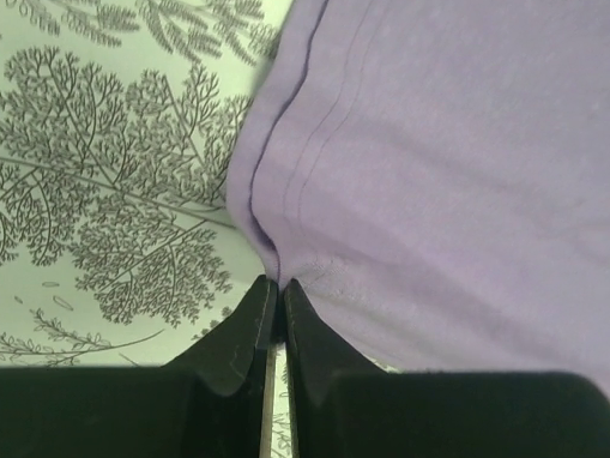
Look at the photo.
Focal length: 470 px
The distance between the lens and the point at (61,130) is 153 mm.
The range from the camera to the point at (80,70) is 147 mm.
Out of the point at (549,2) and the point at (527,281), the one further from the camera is the point at (527,281).
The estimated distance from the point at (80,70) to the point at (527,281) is 209 mm.
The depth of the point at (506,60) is 177 mm.
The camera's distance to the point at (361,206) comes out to 189 mm.
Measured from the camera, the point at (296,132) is 171 mm away.
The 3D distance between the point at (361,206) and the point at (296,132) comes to 41 mm.
